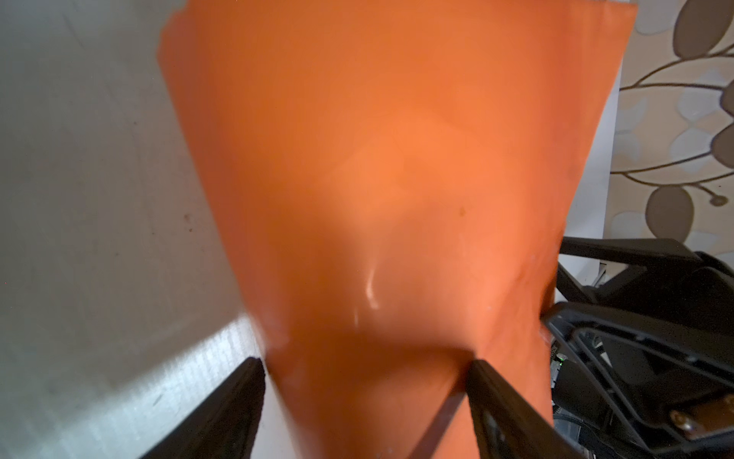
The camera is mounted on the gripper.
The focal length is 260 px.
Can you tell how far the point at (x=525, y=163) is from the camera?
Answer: Maybe 0.077 meters.
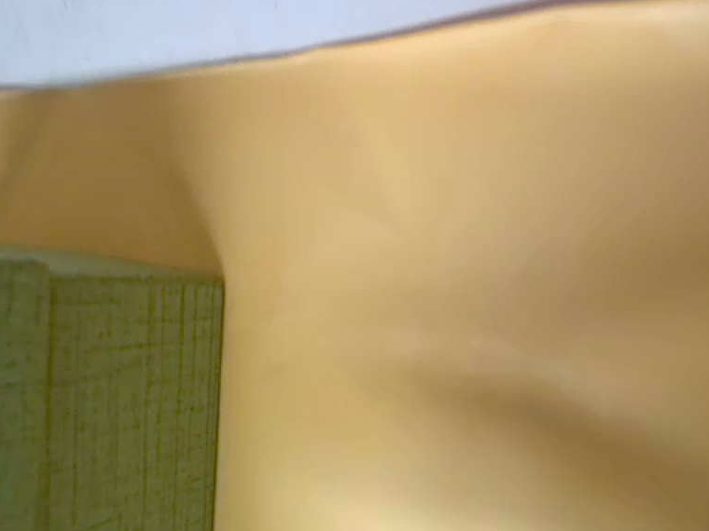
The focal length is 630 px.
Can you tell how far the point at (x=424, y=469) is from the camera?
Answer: Maybe 0.135 meters.
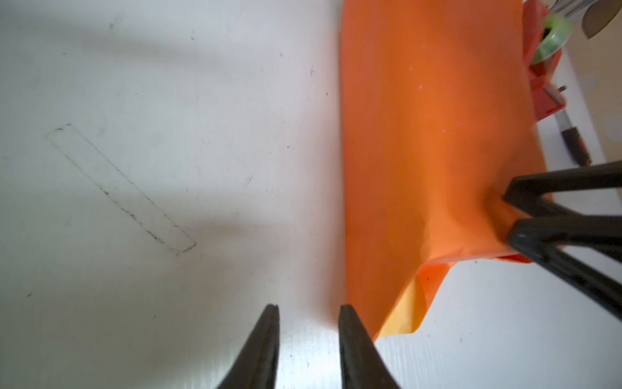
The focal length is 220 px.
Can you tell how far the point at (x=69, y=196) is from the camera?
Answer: Maybe 0.113 meters.
